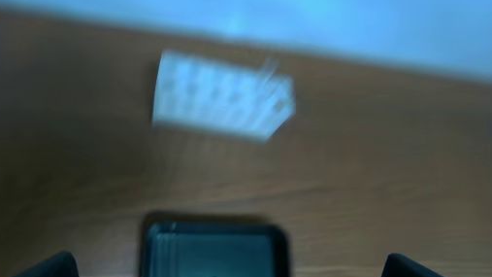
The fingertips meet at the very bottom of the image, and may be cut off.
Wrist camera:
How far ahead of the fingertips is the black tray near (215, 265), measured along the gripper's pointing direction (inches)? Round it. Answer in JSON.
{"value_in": 9}

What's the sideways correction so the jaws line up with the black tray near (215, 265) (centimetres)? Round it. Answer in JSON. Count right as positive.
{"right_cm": -3}

